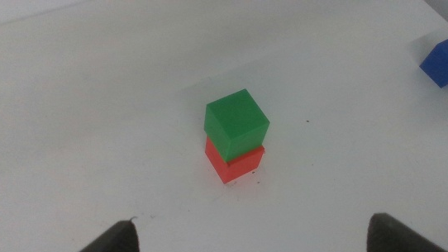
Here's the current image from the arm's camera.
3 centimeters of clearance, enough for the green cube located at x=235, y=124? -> no
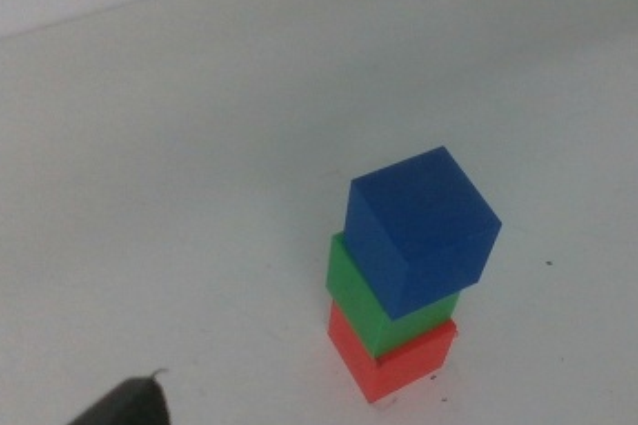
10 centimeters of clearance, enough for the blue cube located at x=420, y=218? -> yes
